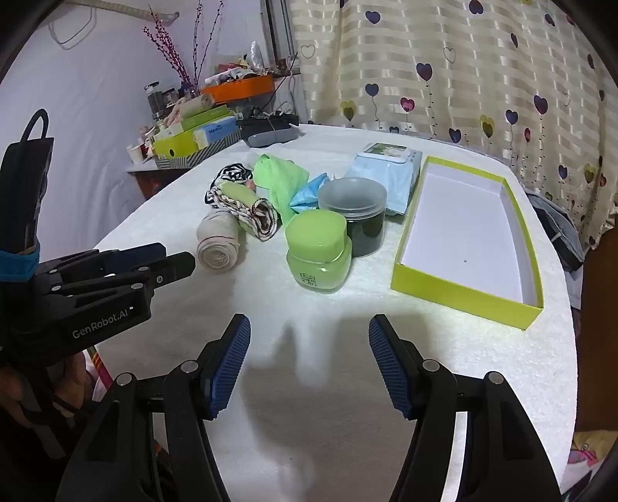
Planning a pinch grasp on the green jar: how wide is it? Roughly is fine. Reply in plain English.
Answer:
About 5 centimetres across.
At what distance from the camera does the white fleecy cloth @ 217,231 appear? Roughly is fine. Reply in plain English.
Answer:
I'd say 24 centimetres.
